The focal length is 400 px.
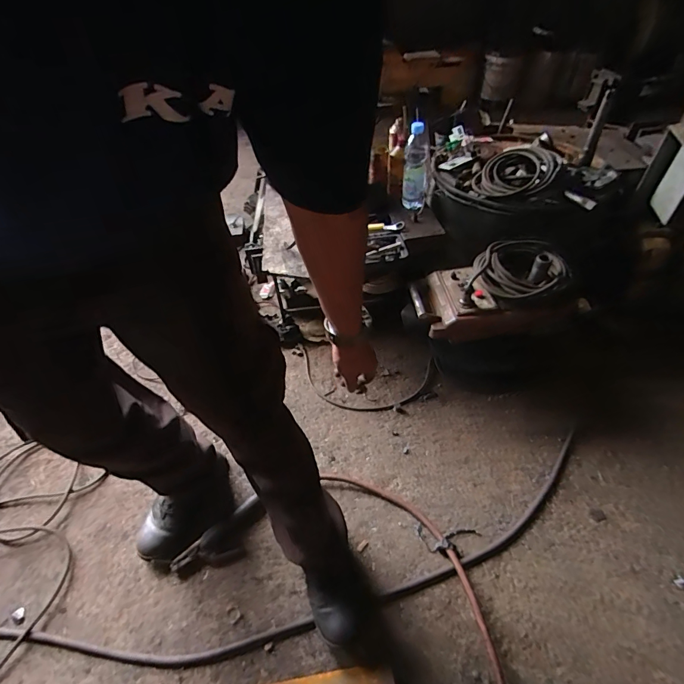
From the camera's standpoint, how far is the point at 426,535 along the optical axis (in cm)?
92.3

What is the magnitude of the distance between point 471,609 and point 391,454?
379 mm

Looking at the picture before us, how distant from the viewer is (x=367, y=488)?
1013mm

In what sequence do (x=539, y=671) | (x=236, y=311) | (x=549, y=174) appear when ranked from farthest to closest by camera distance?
(x=549, y=174) > (x=539, y=671) > (x=236, y=311)

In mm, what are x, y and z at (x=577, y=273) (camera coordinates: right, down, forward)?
(620, -182, 1049)

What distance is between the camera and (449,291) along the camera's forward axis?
105.6 centimetres

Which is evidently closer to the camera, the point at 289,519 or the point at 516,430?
the point at 289,519

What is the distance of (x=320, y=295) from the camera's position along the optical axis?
55.7 centimetres

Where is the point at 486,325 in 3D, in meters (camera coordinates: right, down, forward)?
(0.369, -0.043, 1.016)

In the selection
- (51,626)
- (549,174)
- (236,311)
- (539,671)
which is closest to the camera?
(236,311)

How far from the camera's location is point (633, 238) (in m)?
1.205

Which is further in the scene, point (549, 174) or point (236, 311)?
point (549, 174)

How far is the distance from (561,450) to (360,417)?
1.772 ft

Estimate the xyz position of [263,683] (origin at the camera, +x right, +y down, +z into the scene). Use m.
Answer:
(-0.151, 0.652, 0.759)

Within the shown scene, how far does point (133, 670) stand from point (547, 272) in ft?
4.218

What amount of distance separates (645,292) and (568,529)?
794 millimetres

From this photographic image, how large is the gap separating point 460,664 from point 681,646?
42.0cm

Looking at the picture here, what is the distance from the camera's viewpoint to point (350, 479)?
1.029 m

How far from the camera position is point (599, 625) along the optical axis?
793 mm

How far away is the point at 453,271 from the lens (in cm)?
109.1

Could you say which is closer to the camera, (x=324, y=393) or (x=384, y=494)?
(x=384, y=494)

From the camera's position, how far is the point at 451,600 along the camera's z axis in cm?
83.9

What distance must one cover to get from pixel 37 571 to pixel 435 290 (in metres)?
1.176
